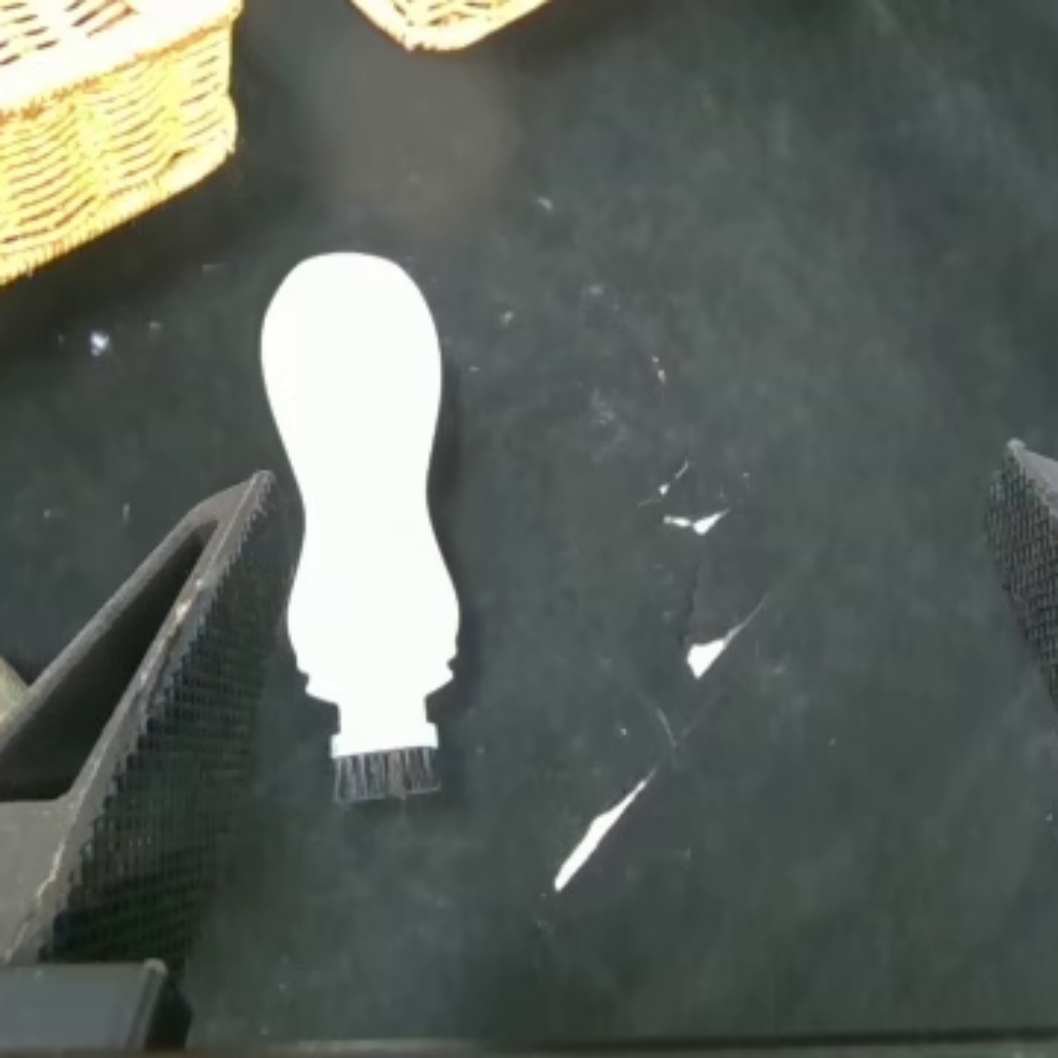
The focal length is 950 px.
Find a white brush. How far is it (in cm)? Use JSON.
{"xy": [348, 339], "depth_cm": 26.3}
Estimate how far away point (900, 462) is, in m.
0.346
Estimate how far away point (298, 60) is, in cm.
31.7
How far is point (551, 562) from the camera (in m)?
0.283
